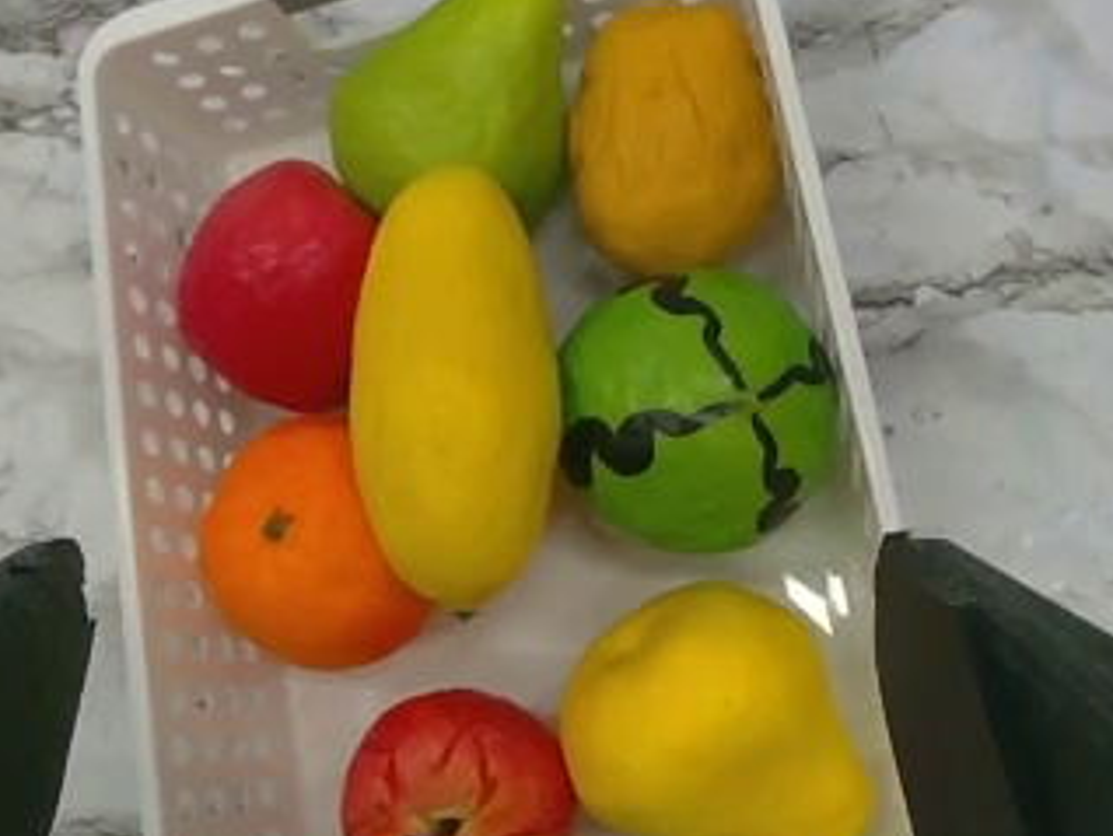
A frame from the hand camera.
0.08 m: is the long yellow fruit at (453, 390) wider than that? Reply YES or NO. NO
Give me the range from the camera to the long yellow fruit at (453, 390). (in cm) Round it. 35
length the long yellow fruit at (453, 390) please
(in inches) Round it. 5
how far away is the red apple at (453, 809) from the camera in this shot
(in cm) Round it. 36
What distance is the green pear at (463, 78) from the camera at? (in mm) 402
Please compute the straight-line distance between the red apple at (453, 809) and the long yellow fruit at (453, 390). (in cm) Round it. 11
